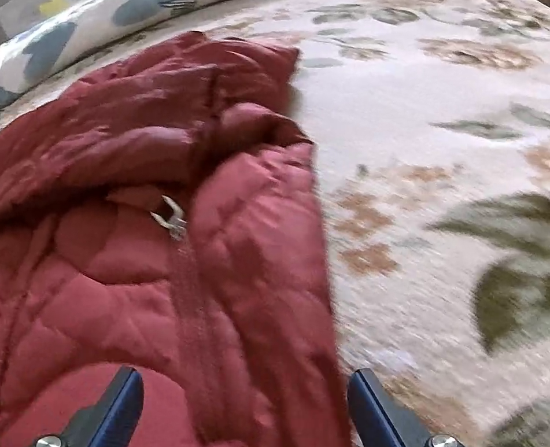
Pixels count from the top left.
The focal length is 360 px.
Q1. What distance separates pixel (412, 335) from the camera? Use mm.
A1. 164

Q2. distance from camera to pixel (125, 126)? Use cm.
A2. 27.4

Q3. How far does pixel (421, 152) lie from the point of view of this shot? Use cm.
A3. 26.2

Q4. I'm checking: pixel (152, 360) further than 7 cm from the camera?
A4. yes

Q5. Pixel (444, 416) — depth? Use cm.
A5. 13.3

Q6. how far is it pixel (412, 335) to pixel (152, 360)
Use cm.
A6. 13.3

